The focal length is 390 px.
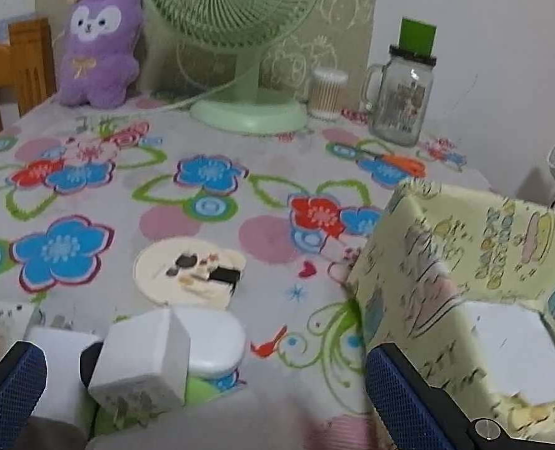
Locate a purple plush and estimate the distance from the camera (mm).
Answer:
(99, 47), 483 mm

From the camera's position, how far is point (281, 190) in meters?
0.387

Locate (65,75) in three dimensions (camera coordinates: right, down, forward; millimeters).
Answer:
(-320, -239, 501)

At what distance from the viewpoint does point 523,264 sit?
0.828 ft

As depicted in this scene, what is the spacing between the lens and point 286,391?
0.206m

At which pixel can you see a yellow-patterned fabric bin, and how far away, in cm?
(520, 309), 27.6 cm

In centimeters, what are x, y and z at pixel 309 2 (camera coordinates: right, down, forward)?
(4.6, -24.9, 38.2)

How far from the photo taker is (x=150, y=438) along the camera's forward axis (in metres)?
0.133

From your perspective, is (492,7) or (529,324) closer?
(529,324)

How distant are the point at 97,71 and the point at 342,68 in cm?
40.4

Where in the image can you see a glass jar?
[402,97]

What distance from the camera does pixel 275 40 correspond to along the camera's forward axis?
0.420 metres

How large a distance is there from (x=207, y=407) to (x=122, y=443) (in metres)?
0.040

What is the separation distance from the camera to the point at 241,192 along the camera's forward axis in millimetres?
375

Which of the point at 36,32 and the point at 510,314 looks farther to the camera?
the point at 36,32

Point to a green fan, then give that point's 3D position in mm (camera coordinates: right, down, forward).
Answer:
(233,15), at (-40, -234, 384)

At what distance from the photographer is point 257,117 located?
502mm

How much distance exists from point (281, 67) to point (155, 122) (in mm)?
253

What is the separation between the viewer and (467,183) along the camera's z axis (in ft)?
1.604

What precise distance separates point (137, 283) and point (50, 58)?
55.4 cm

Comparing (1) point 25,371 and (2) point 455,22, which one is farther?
(2) point 455,22
